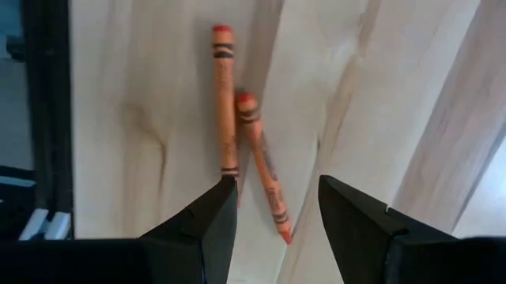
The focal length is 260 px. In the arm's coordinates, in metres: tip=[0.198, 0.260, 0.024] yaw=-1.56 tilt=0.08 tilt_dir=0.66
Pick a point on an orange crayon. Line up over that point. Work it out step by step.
Orange crayon: at (250, 119)
Where the gripper would land: (280, 158)
Error right in the picture ≈ -0.015 m
Error up in the picture ≈ 0.023 m
Picture right, in the arm's axes = (cos(yaw), sin(yaw)) = (cos(-1.56), sin(-1.56)) = (0.011, -1.000)
Picture up, in the arm's axes = (-sin(yaw), cos(yaw)) = (1.000, 0.011)
Move = error right · picture right + error up · picture up = -0.015 · (0.011, -1.000) + 0.023 · (1.000, 0.011) = (0.023, 0.015) m
New position = tip + move = (0.198, 0.260) + (0.023, 0.015) = (0.221, 0.275) m
Distance to move = √(0.023² + 0.015²) = 0.027 m
Lined up before the move (within 0.02 m)? 0.027 ≥ 0.02, so no
